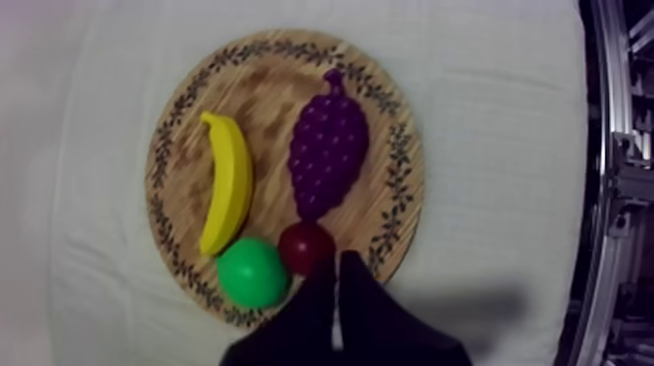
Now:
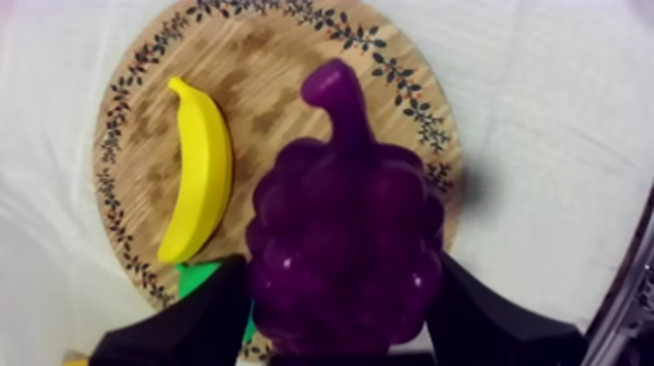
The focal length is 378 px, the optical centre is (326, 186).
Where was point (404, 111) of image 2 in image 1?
[364, 95]
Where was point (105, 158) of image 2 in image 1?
[155, 185]
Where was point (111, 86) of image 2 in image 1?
[157, 130]
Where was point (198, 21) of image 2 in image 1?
[217, 72]
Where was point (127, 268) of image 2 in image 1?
[175, 274]
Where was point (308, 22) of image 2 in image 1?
[291, 55]
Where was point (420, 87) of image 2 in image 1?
[372, 75]
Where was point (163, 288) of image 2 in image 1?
[206, 284]
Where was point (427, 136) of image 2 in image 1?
[384, 107]
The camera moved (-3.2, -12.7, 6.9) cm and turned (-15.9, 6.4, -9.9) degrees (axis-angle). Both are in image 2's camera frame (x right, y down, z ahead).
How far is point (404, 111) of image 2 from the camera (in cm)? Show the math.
Same point in image 1: (364, 95)
Lens distortion: small
With the camera's turn undone = (364, 95) rotated by (15.9, -6.4, 9.9) degrees = (350, -20)
Shift in y = -20 - 111 = -131 px
Pixels from centre = -20 - 186 = -206 px
Depth = (focal length * move down - pixels from centre * move ahead) / shift = (378 * (-12.7) - (-206) * 6.9) / (-131) = (-4800.6 - (-1421.4)) / (-131) = -3379.2 / (-131) = 25.8 cm
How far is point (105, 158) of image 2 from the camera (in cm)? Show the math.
Same point in image 1: (155, 185)
Lens distortion: too large to triangulate
Depth: about 31.3 cm
